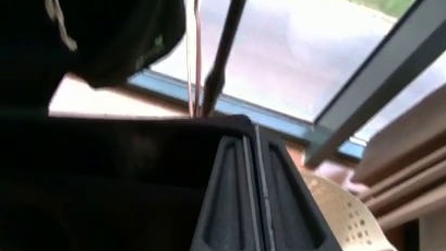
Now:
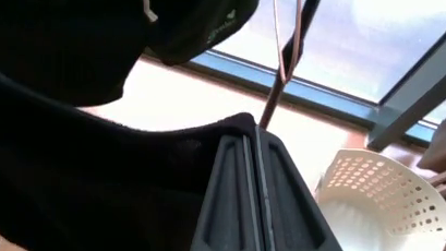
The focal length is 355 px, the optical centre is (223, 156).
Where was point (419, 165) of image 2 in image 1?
[352, 180]
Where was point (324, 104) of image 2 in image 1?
[262, 123]
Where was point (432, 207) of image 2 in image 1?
[362, 222]
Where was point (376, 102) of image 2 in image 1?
[311, 121]
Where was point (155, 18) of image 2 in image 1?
[74, 46]
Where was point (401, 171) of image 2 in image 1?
[333, 189]
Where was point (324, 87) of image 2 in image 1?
[262, 107]
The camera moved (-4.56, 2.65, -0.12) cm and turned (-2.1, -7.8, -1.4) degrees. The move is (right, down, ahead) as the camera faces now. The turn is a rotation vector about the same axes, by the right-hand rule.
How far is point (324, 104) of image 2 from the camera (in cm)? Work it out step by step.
Match in image 1: (262, 123)
Lens distortion: small
With the camera's turn undone = (262, 123) rotated by (2.1, 7.8, 1.4) degrees = (313, 110)
Disparity in x = 313 - 324 = -11 px
Pixels from centre = 313 - 223 = 90 px
Depth = (focal length * move right - pixels from centre * move ahead) / disparity = (355 * (-4.56) - 90 * (-0.12)) / (-11) = (-1618.8 - (-10.8)) / (-11) = -1608 / (-11) = 146.2 cm
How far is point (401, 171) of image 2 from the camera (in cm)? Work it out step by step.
Match in image 1: (333, 189)
Lens distortion: small
With the camera's turn undone = (333, 189) rotated by (2.1, 7.8, 1.4) degrees = (387, 181)
Disparity in x = 387 - 401 = -14 px
Pixels from centre = 387 - 223 = 164 px
Depth = (focal length * move right - pixels from centre * move ahead) / disparity = (355 * (-4.56) - 164 * (-0.12)) / (-14) = (-1618.8 - (-19.68)) / (-14) = -1599.12 / (-14) = 114.2 cm
